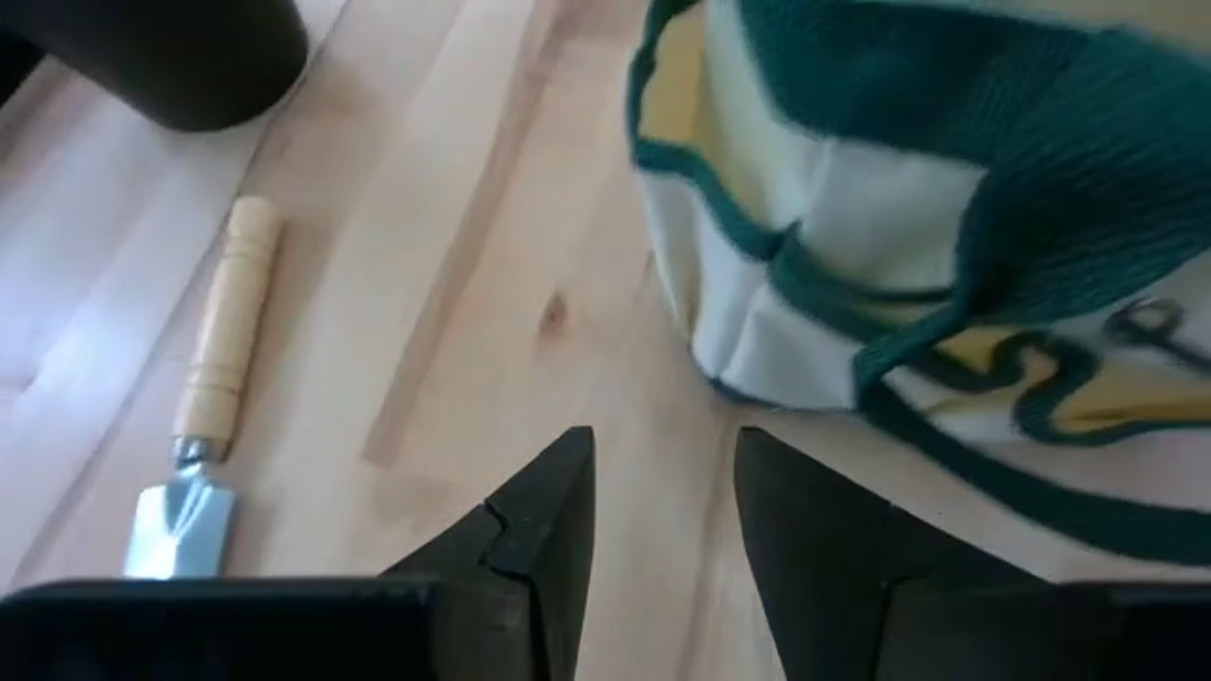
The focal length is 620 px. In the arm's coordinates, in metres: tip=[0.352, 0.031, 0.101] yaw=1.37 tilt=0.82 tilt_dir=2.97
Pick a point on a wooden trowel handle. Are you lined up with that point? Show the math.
Wooden trowel handle: at (209, 409)
Where the gripper would land if it went straight down: (653, 540)
Gap right in the image: about -0.147 m
Gap up in the image: about 0.040 m
Image right, in the arm's axes = (cos(yaw), sin(yaw)) = (cos(1.37), sin(1.37)) = (0.199, 0.980)
Image up, in the arm's axes = (-sin(yaw), cos(yaw)) = (-0.980, 0.199)
Move = gap right * image right + gap up * image up = -0.147 * (0.199, 0.980) + 0.040 * (-0.980, 0.199) = (-0.068, -0.136) m
Target = tip + move = (0.352, 0.031) + (-0.068, -0.136) = (0.284, -0.105) m
Length of the move = sqrt((-0.068)^2 + (-0.136)^2) = 0.152 m
Lined up (within 0.02 m)? 0.152 >= 0.02, so no
